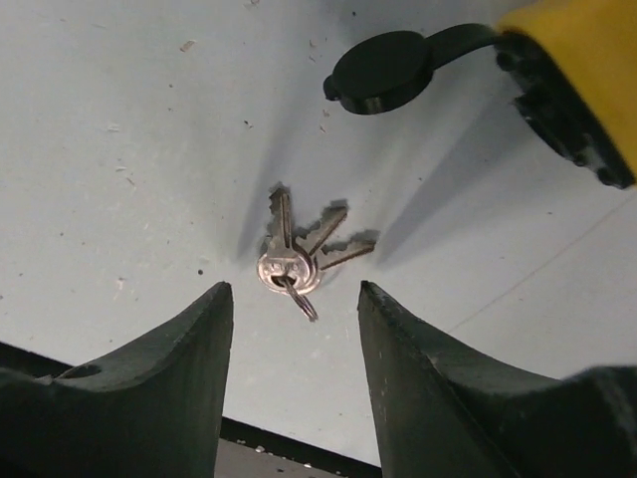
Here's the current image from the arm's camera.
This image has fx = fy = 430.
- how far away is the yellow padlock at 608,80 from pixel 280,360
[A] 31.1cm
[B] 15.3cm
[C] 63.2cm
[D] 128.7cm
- [B]
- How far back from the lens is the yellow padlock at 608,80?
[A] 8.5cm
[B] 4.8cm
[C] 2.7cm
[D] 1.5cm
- [A]
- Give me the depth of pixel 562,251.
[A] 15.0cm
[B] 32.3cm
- [A]
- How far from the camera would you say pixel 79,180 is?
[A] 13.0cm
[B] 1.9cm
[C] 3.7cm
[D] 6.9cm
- [A]
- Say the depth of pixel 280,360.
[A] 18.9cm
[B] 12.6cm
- [A]
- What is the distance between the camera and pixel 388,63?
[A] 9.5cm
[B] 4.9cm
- [A]
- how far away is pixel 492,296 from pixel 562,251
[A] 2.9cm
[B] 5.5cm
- [A]
